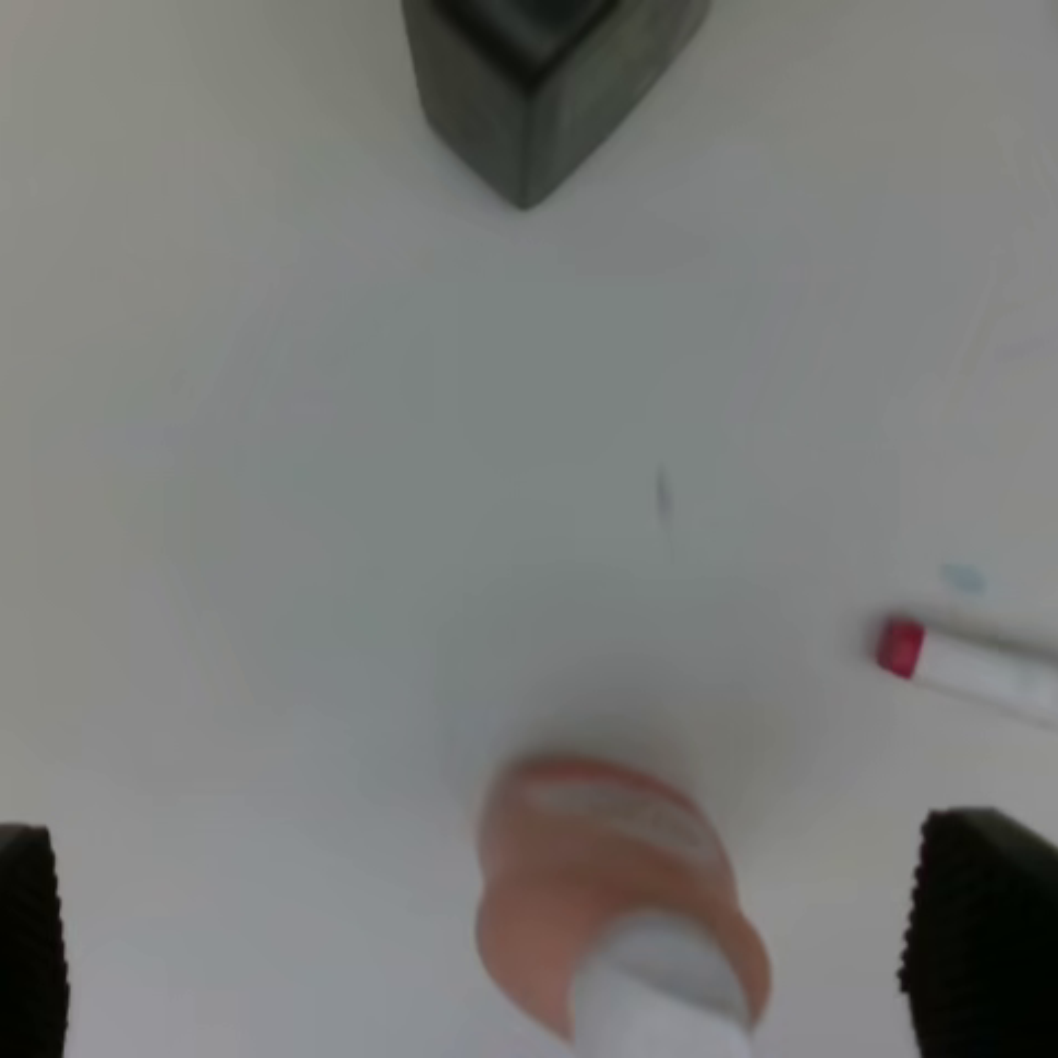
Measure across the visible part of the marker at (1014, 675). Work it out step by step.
Real size ≈ 1.3 cm
Edge pixels: (1005, 708), (1021, 651)
Apparent size = √((1021 − 1005)² + (708 − 651)²) = 59 px
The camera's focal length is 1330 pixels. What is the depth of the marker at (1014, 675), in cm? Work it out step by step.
Distance = focal length × real size / apparent size = 1330 × 1.3 / 59 = 29.3 cm
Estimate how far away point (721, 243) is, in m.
0.300
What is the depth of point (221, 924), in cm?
31.3
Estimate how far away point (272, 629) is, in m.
0.308
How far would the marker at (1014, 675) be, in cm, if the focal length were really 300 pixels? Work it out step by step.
Distance = focal length × real size / apparent size = 300 × 1.3 / 59 = 6.6 cm
